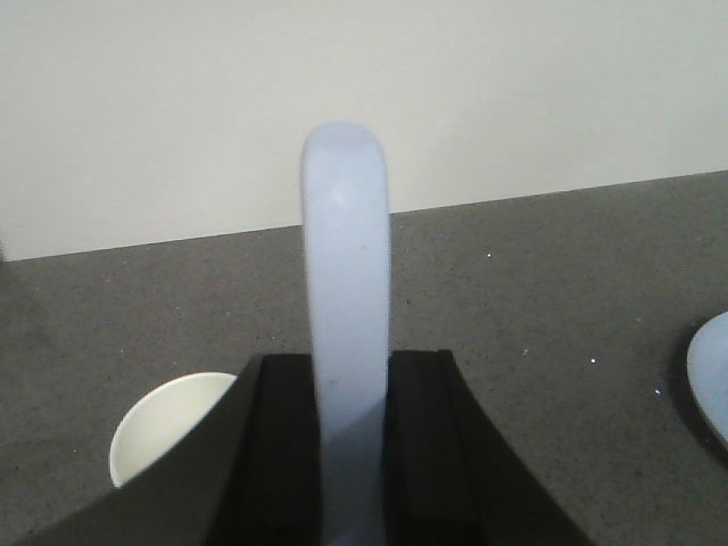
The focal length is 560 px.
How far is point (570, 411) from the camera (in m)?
0.464
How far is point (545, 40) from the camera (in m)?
0.640
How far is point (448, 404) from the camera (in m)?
0.091
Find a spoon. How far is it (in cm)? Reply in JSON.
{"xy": [347, 250], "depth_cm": 8.5}
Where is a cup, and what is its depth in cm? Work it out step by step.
Location: (171, 427)
Opposite edges: (109, 464), (215, 372)
Size in the image = √((215 - 109)² + (464 - 372)²) = 140 px
Actual size ≈ 7.7 cm
Distance = focal length × actual size / size in the image = 560 × 7.7 / 140 = 30.8 cm
